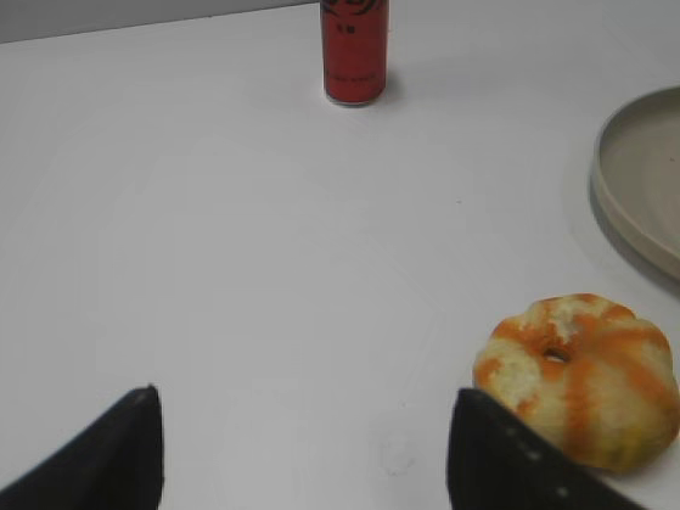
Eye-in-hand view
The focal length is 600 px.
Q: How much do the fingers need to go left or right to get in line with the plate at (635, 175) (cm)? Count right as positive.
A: 23.8
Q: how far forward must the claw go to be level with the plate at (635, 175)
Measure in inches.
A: 12.6
